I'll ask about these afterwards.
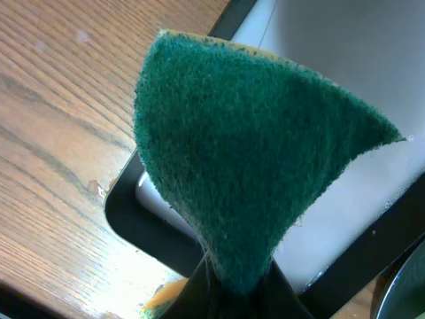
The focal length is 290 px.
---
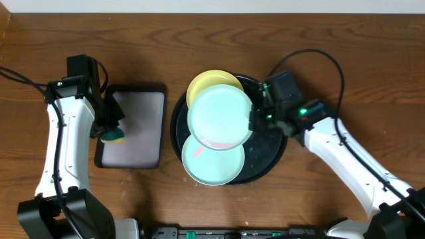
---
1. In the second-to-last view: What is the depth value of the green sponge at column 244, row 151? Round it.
~0.07m.
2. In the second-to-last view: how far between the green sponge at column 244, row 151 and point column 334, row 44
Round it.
~0.16m.
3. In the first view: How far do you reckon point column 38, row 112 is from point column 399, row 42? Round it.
~0.27m.
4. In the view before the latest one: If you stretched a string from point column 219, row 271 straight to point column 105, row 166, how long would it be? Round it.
~0.19m.
